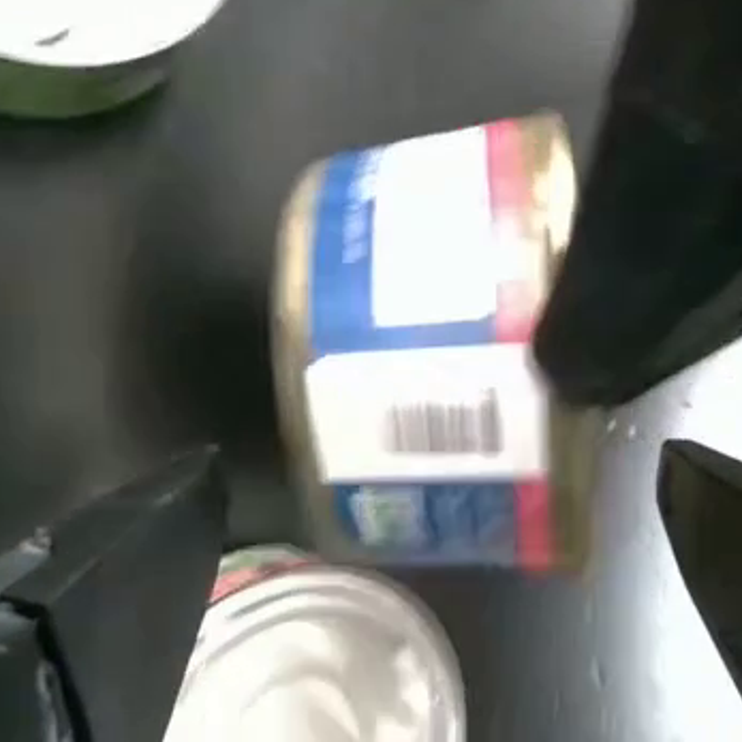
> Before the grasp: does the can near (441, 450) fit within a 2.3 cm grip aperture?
no
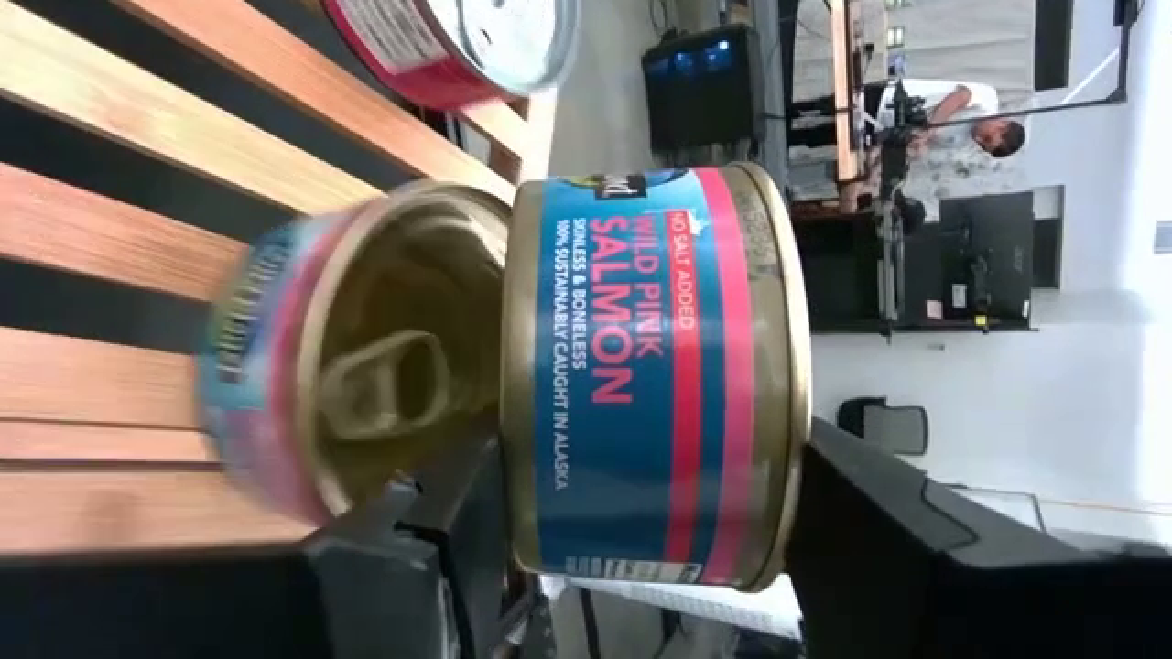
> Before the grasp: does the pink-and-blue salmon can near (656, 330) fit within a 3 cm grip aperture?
no
